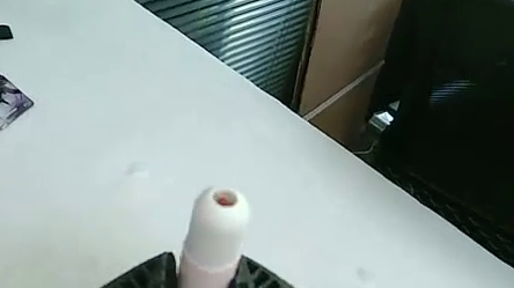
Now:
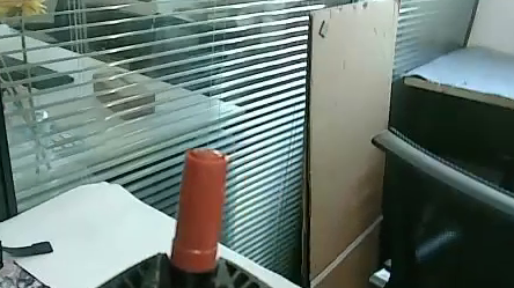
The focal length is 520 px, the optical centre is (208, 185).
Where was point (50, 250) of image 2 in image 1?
[9, 36]
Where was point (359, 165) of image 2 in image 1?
out of view
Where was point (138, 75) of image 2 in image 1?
out of view
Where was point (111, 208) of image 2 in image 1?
out of view
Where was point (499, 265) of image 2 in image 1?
out of view
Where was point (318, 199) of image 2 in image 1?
[324, 30]
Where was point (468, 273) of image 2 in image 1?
[493, 123]
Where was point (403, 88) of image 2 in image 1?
out of view
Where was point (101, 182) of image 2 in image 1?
out of view
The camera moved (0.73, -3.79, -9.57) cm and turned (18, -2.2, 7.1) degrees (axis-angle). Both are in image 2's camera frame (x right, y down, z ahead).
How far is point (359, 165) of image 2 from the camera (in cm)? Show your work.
In image 1: out of view, so can't triangulate
Estimated depth ≈ 141.6 cm
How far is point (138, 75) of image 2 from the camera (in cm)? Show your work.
In image 1: out of view, so can't triangulate
Estimated depth ≈ 91.8 cm
